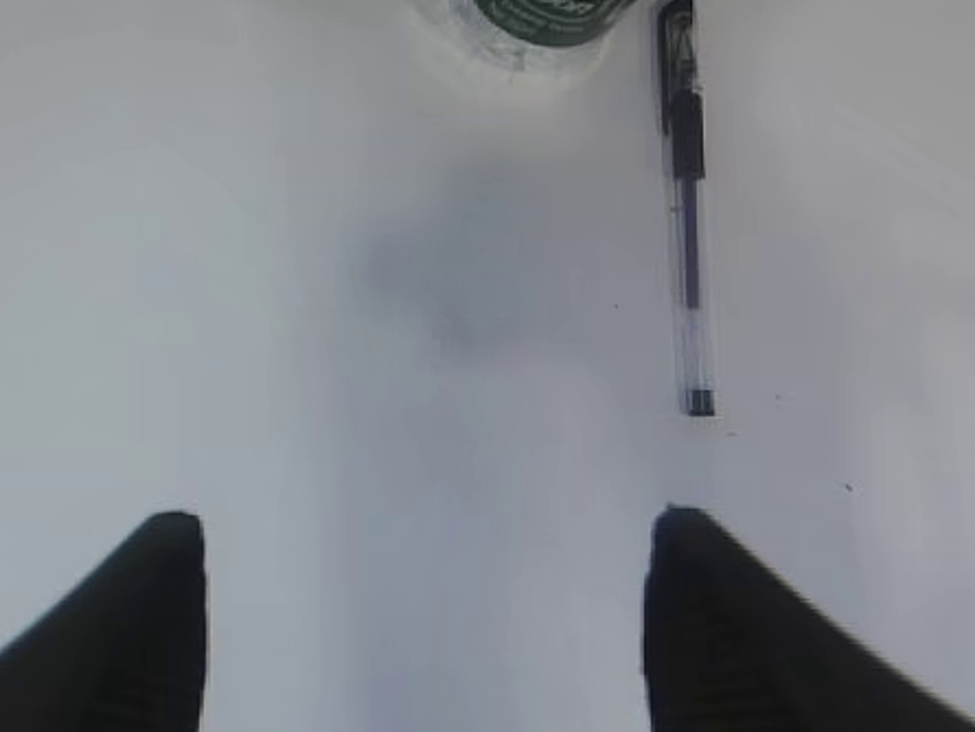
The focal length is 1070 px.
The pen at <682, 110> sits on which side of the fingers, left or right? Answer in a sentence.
With respect to the fingers, the pen at <682, 110> is located on the right.
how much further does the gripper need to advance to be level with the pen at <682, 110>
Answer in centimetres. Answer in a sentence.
To be level with the pen at <682, 110>, the gripper must still advance 28.1 cm.
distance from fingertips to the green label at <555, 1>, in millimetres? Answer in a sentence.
Right now, the green label at <555, 1> is 238 mm from the gripper tips.
